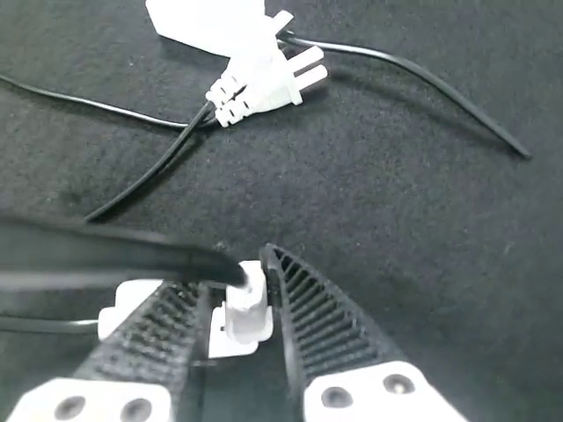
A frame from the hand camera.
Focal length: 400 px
Question: What's the depth to the white two-prong plug located at (247, 317)? Give it in inches. Spell it out.
Answer: five inches

Question: What distance is the spot at (524, 125) from the camera at? Give it in inches. Spell it out.
Answer: seven inches

Question: Compute the depth of the spot at (561, 155) in camera coordinates. Give it in inches. Spell it out.
Answer: seven inches

Question: Camera-to-spot at (104, 295) range? Give it in inches. Spell it out.
Answer: six inches

Question: Check whether the distance from the camera to the spot at (53, 146) exceeds 20 inches. (yes/no)
Answer: no

